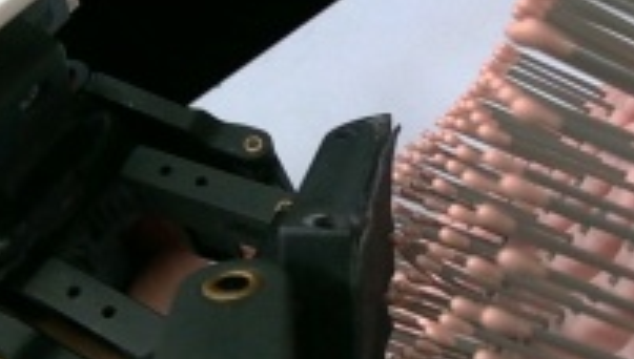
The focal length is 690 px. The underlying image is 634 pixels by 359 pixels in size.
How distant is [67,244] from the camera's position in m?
0.184

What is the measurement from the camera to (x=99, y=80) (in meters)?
0.195

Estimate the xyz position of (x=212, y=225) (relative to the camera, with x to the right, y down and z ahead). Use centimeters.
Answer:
(-2.6, 1.2, 19.0)

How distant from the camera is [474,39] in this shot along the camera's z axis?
0.376 metres

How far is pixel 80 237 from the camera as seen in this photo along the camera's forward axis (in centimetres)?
18.6

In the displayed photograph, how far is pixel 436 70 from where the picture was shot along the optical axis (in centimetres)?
37.5

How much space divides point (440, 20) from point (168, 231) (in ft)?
0.841

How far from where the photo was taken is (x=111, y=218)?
194mm

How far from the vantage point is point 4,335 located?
0.540 feet

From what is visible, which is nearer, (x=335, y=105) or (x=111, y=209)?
(x=111, y=209)

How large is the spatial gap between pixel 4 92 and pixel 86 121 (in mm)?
34

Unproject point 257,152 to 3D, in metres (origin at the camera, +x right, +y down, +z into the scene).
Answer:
(-0.015, -0.007, 0.187)

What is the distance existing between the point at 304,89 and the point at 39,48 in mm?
286

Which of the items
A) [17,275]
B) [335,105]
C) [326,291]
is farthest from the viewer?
[335,105]

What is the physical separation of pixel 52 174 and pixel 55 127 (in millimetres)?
11

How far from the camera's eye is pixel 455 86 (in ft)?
1.166

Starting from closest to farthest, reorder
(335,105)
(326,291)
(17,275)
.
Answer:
(326,291)
(17,275)
(335,105)

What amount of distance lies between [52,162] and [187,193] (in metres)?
0.032

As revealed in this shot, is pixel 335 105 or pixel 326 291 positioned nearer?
pixel 326 291

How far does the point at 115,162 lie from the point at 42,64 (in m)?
0.039

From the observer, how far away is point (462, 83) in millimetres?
354

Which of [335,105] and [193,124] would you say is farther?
[335,105]

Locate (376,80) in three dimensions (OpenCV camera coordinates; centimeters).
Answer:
(3.6, -5.9, 40.2)
